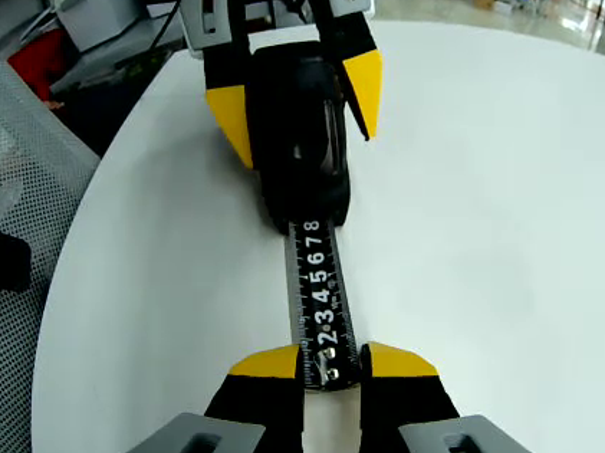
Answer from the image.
the black tape measure observed depth (millimeters): 140
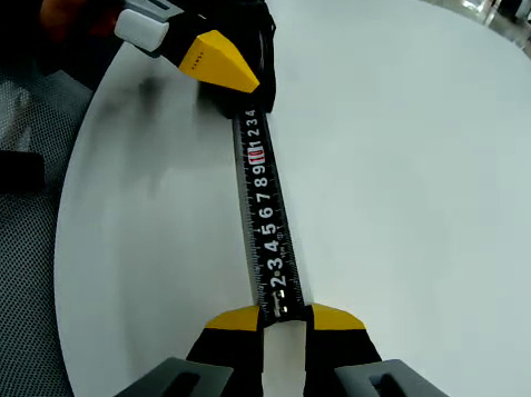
the tape measure observed depth (millimeters): 121
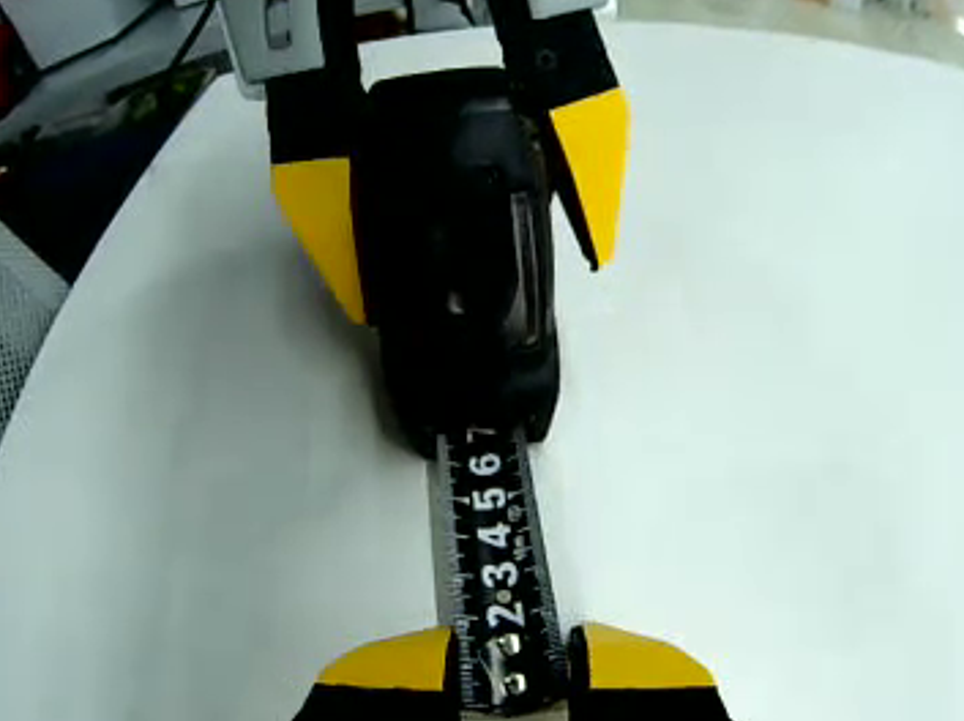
the tape measure observed depth (millimeters): 119
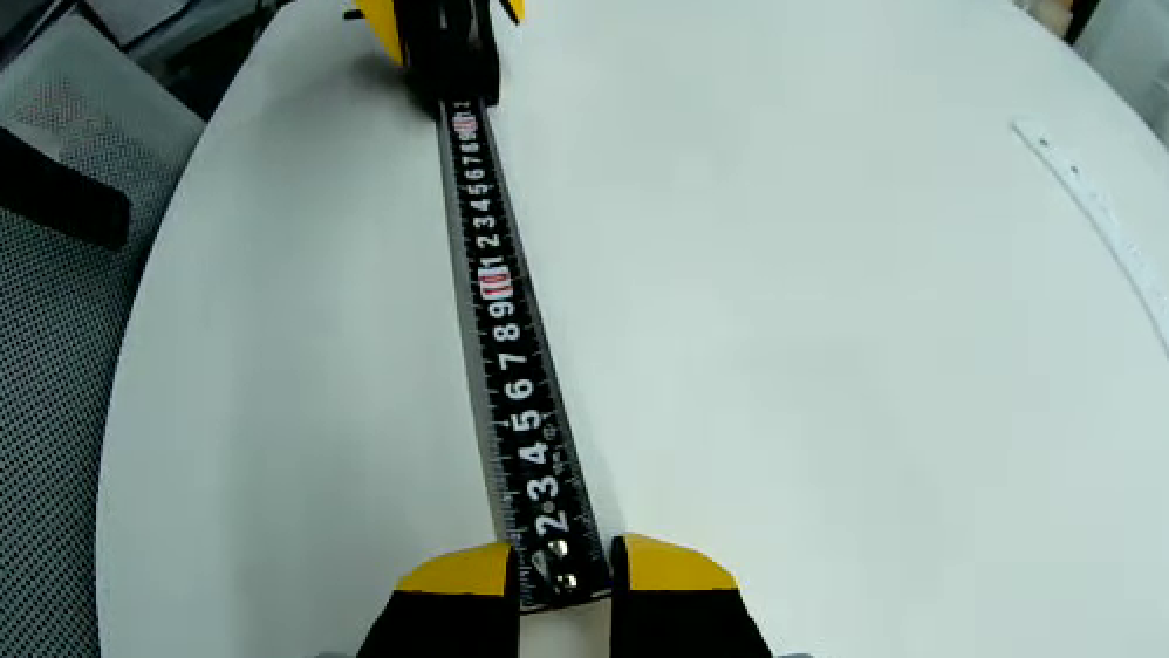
the black tape measure observed depth (millimeters): 126
